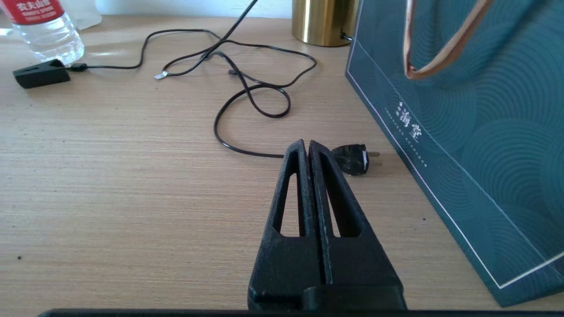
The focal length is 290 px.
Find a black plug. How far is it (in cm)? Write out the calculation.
Pixel: (352, 160)
Edge pixels: (355, 144), (355, 175)
Span in pixels = 175 − 144 = 31 px
Actual span ≈ 3.0 cm
Distance = focal length × actual span / span in pixels = 290 × 3.0 / 31 = 28.1 cm
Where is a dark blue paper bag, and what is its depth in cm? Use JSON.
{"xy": [462, 132], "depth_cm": 21.1}
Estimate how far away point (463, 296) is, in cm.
20.5
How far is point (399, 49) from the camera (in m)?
0.271
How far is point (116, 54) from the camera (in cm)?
43.6
